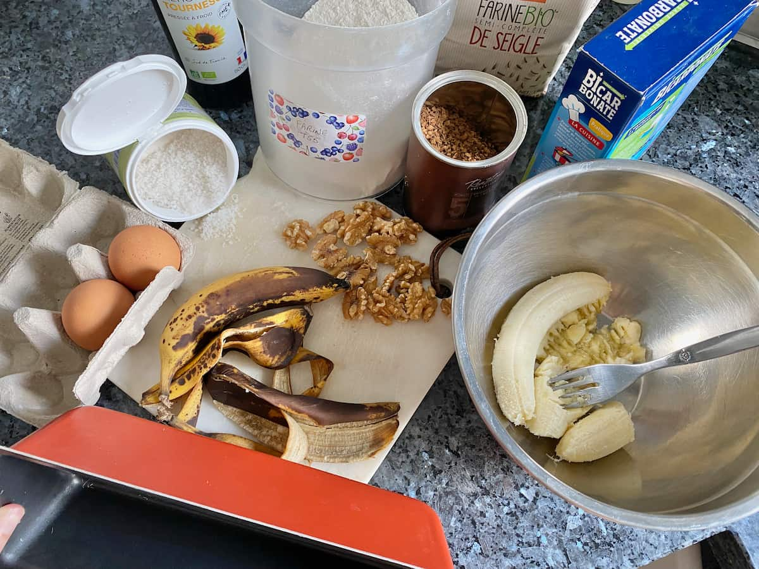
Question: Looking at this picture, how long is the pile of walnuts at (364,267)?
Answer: Roughly 144mm.

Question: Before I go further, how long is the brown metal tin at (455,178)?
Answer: Roughly 127mm.

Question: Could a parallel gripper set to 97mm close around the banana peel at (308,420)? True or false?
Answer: True.

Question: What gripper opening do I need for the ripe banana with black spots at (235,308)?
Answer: Roughly 33mm.

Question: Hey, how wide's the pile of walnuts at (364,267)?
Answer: Roughly 94mm.

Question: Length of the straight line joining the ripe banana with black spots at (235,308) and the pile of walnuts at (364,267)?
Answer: Roughly 108mm.

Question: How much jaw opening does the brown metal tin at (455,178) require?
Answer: Roughly 75mm.

